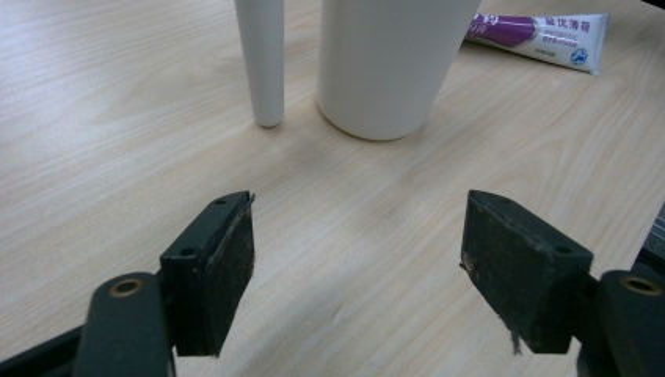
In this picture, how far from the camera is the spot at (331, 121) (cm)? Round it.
Estimated at 20 centimeters.

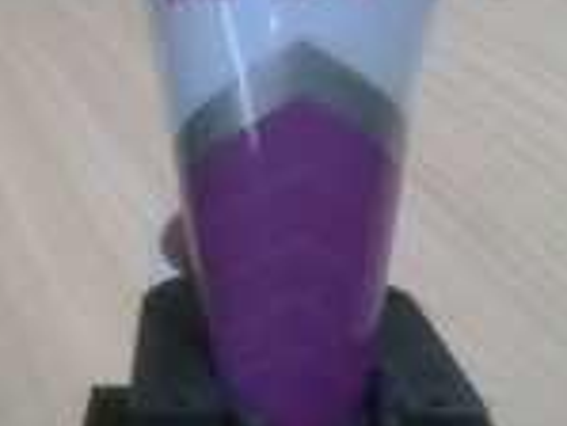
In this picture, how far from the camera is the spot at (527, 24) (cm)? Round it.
Estimated at 37 centimeters.

